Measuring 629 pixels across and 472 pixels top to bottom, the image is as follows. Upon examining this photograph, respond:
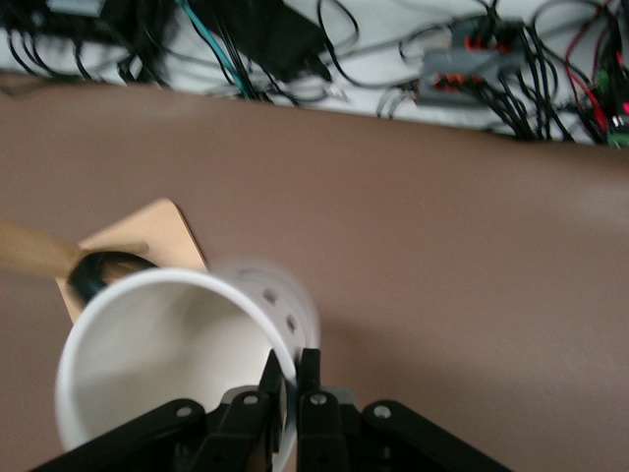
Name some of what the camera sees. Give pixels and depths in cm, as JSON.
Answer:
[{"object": "cup", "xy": [158, 365], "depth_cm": 18.9}, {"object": "grey box", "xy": [461, 70], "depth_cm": 45.7}]

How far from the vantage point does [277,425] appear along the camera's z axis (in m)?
0.13

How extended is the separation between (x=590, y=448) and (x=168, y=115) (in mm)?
617

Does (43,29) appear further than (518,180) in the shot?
Yes

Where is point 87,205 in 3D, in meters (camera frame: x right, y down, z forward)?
(-0.288, -0.044, 0.474)

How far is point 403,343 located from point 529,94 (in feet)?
1.18

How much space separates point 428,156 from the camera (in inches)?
18.66

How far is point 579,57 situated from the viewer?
506 mm

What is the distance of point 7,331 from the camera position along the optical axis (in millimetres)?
437

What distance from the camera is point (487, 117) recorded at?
494 millimetres

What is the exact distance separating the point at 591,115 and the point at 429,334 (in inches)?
13.71

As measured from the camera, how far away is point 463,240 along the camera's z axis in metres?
0.45

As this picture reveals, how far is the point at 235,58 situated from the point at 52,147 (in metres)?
0.27

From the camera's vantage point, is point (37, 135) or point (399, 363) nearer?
point (399, 363)

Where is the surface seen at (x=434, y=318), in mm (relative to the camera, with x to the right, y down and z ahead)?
(131, 87, 424)

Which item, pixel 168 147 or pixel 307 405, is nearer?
pixel 307 405

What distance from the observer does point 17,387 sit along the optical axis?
1.379ft

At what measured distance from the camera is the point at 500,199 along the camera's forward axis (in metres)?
0.46
